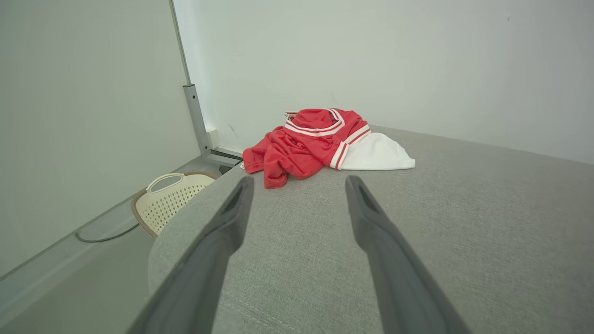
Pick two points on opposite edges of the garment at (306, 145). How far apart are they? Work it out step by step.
True span ≈ 25.2 cm
Endpoints: (243, 155), (382, 135)
Span in pixels = √((382 - 243)² + (155 - 135)²) = 140 px
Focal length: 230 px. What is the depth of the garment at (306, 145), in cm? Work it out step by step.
Distance from the camera = focal length · true span / span in pixels = 230 · 25.2 / 140 = 41.4 cm
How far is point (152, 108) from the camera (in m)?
0.747
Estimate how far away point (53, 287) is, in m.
0.583
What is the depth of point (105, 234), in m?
0.742
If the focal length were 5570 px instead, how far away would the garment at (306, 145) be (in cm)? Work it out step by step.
Distance from the camera = focal length · true span / span in pixels = 5570 · 25.2 / 140 = 1002.6 cm
